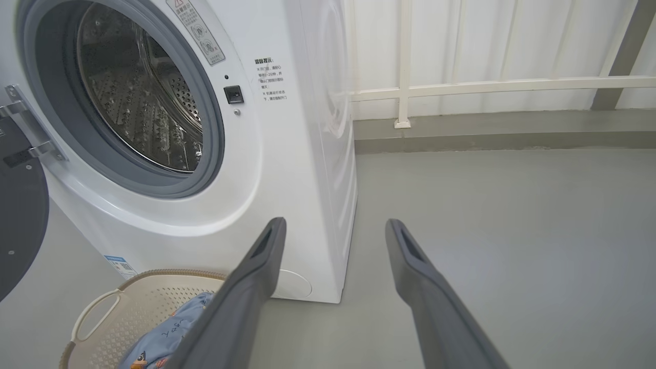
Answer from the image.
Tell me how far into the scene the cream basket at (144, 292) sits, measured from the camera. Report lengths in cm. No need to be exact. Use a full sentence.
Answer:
From the lens, the cream basket at (144, 292) is about 53 cm away.
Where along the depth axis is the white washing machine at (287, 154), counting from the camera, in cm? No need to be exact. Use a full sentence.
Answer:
From the viewpoint of this photo, the white washing machine at (287, 154) is 34 cm away.
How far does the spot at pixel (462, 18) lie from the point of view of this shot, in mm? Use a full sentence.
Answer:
Relative to the camera, the spot at pixel (462, 18) sits at a depth of 904 mm.
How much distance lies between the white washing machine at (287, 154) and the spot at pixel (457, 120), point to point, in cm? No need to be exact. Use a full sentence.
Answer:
distance from the white washing machine at (287, 154) to the spot at pixel (457, 120) is roughly 103 cm
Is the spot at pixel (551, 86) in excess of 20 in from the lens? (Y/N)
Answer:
Y.
